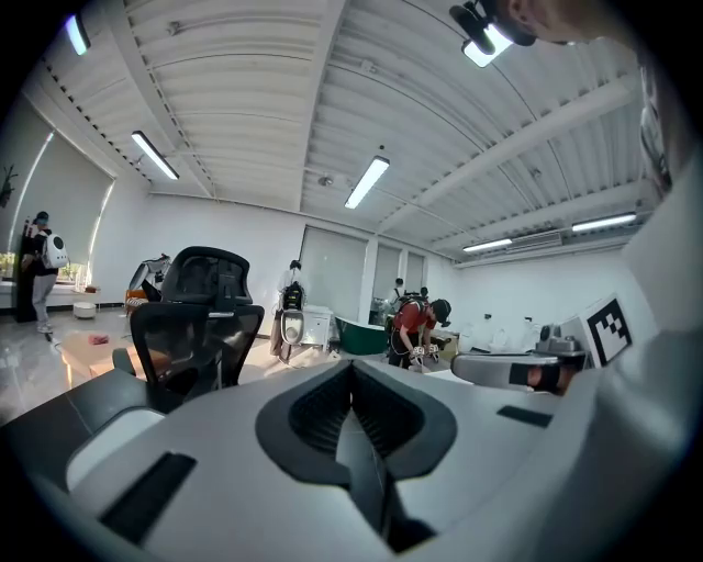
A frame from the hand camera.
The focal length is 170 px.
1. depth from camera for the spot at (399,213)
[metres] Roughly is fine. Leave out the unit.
3.04
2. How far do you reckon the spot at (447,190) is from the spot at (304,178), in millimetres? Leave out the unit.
2210
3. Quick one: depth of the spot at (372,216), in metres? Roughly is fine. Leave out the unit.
3.49
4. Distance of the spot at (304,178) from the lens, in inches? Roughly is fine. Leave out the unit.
95
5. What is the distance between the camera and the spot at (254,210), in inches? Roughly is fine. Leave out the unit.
121
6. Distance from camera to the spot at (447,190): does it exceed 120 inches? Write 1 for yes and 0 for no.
0
